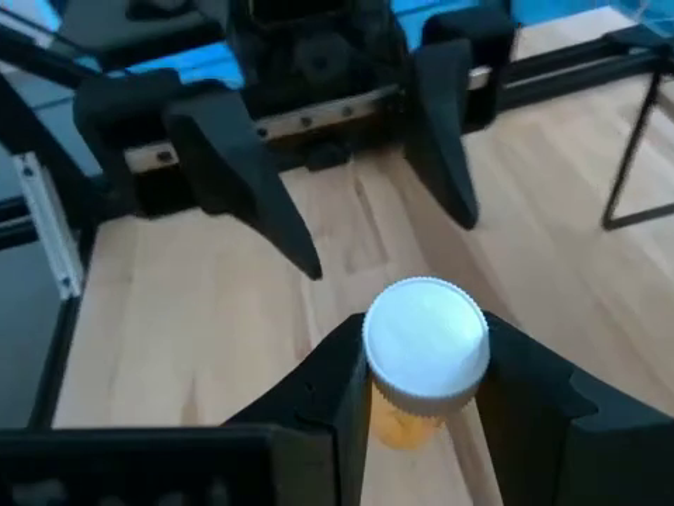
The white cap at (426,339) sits 8.9 cm from the camera.
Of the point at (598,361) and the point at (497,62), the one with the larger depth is the point at (598,361).
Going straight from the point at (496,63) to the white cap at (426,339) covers 14.5 cm.
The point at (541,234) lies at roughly 42.1 cm from the camera.
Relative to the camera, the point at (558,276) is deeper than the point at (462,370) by 30.2 cm.
